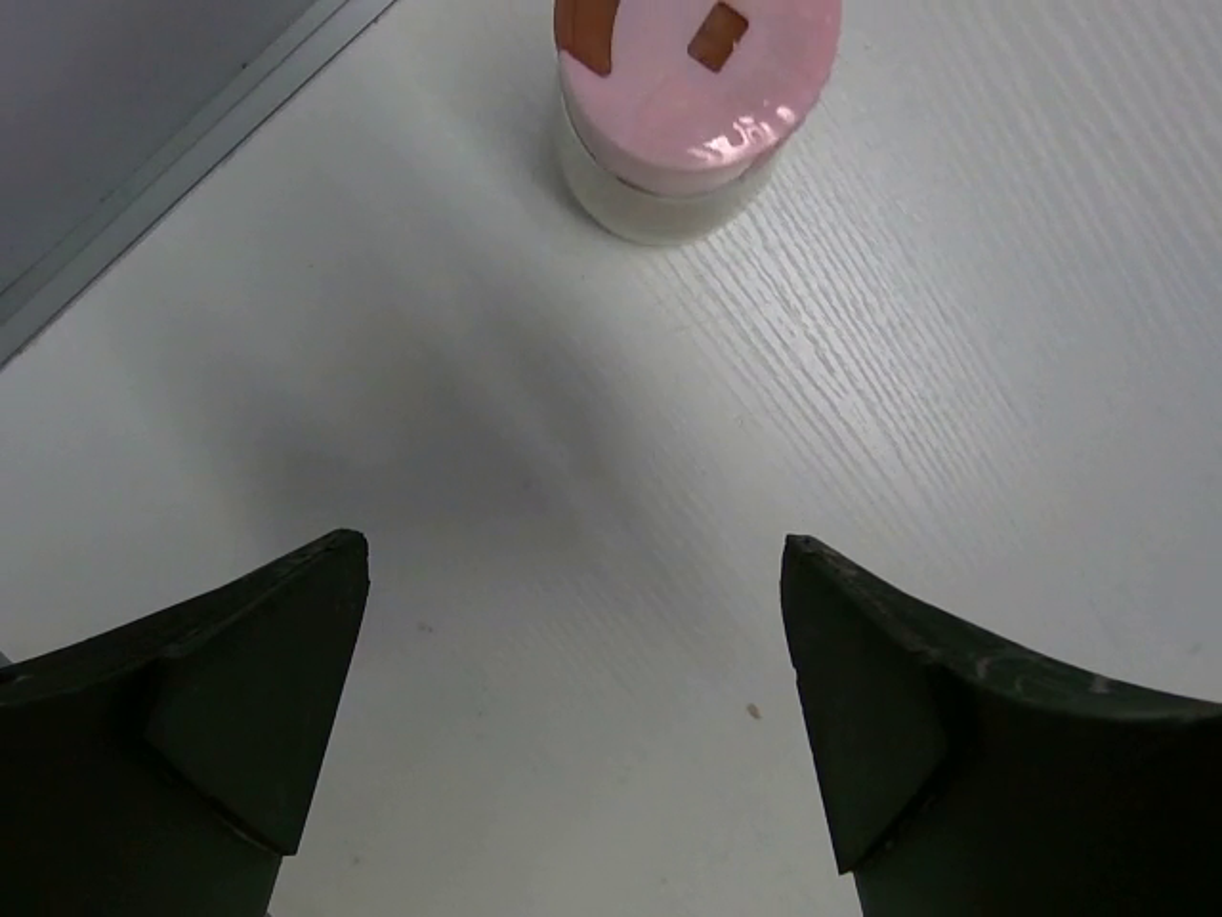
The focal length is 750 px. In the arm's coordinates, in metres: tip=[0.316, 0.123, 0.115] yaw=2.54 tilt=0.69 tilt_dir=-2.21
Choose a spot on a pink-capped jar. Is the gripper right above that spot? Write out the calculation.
Pink-capped jar: pixel (697, 77)
Where the gripper would land: (574, 458)
Offset right in the image ≈ 0.021 m
Offset up in the image ≈ 0.084 m
Image right, in the arm's axes = (cos(yaw), sin(yaw)) = (cos(2.54), sin(2.54)) = (-0.824, 0.566)
Image up, in the arm's axes = (-sin(yaw), cos(yaw)) = (-0.566, -0.824)
Move = offset right × image right + offset up × image up = 0.021 × (-0.824, 0.566) + 0.084 × (-0.566, -0.824) = (-0.065, -0.057) m
New position = tip + move = (0.316, 0.123) + (-0.065, -0.057) = (0.251, 0.066) m
Length of the move = √((-0.065)² + (-0.057)²) = 0.086 m
Lined up (within 0.02 m)? 0.086 ≥ 0.02, so no
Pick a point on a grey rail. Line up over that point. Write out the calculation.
Grey rail: pixel (172, 155)
Where the gripper would land: (574, 458)
Offset right in the image ≈ -0.127 m
Offset up in the image ≈ 0.097 m
Image right, in the arm's axes = (cos(yaw), sin(yaw)) = (cos(2.54), sin(2.54)) = (-0.824, 0.566)
Image up, in the arm's axes = (-sin(yaw), cos(yaw)) = (-0.566, -0.824)
Move = offset right × image right + offset up × image up = -0.127 × (-0.824, 0.566) + 0.097 × (-0.566, -0.824) = (0.050, -0.152) m
New position = tip + move = (0.316, 0.123) + (0.050, -0.152) = (0.366, -0.029) m
Length of the move = √(0.050² + (-0.152)²) = 0.160 m
Lined up already (within 0.02 m)? 0.160 ≥ 0.02, so no
